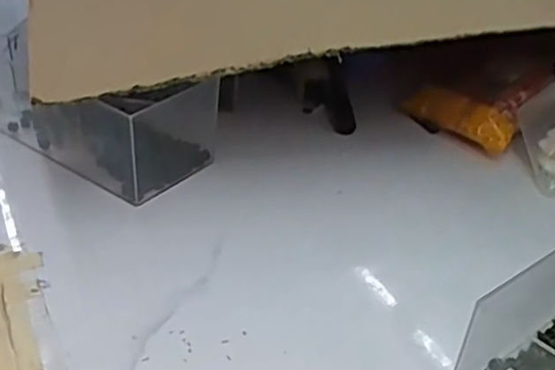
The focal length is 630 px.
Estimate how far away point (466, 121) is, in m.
0.523
